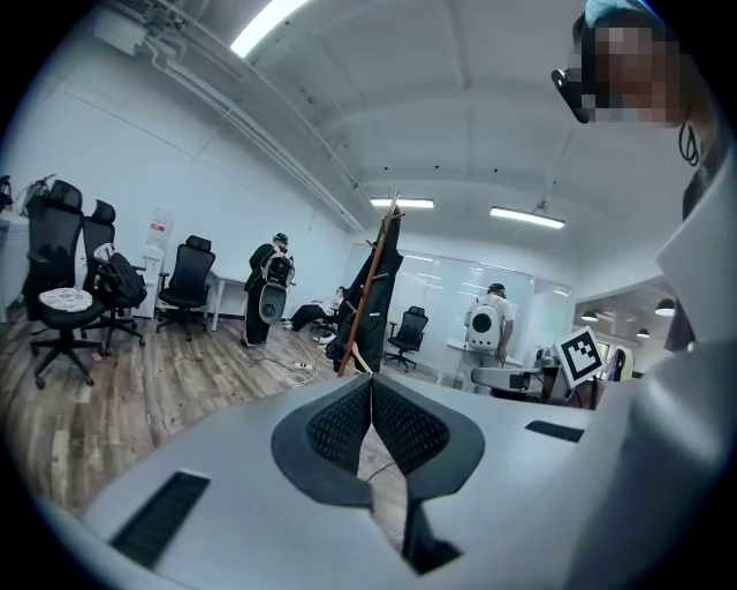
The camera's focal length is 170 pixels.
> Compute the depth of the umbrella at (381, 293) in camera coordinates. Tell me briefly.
The camera is 1.01 m from the umbrella at (381, 293).
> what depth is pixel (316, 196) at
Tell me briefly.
Close to 3.56 m.
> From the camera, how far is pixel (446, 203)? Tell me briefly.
The camera is 3.64 m from pixel (446, 203).
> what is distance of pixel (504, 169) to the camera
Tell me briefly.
Around 2.31 m.
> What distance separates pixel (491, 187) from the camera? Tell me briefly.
2.66 m, roughly.
